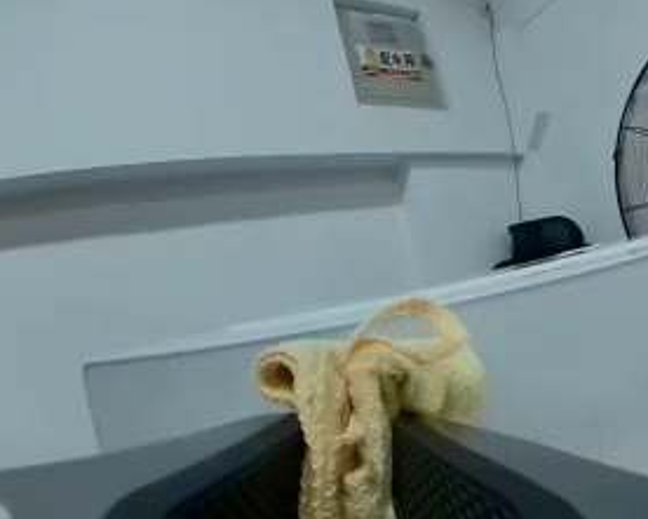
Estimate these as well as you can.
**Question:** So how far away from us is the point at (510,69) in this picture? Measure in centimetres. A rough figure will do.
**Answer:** 147 centimetres

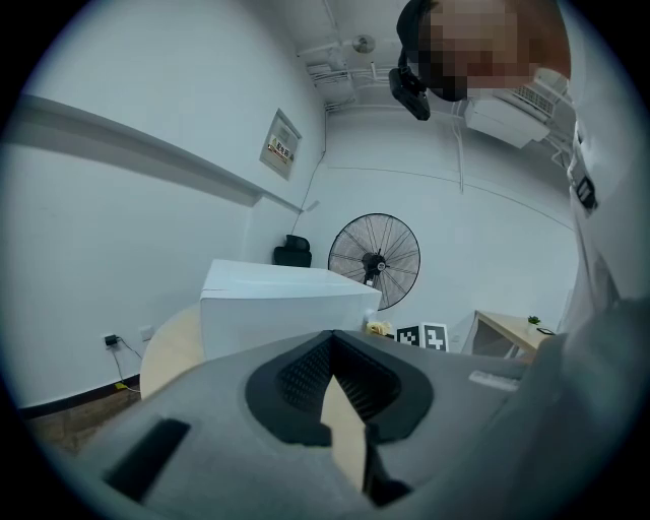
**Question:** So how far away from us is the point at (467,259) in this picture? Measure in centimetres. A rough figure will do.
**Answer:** 132 centimetres

